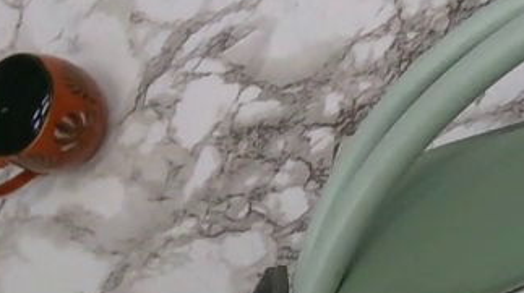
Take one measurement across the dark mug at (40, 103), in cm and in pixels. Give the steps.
Real span ≈ 8.4 cm
Opposite edges: (36, 175), (44, 56)
Apparent span = √((44 − 36)² + (175 − 56)²) = 119 px
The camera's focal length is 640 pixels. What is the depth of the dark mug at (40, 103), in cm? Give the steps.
Distance from the camera = focal length × real span ÷ apparent span = 640 × 8.4 ÷ 119 = 45.2 cm
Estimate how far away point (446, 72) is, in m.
0.097
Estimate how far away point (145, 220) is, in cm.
44.9
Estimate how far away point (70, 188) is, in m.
0.477
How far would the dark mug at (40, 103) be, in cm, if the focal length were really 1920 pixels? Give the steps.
Distance from the camera = focal length × real span ÷ apparent span = 1920 × 8.4 ÷ 119 = 135.5 cm
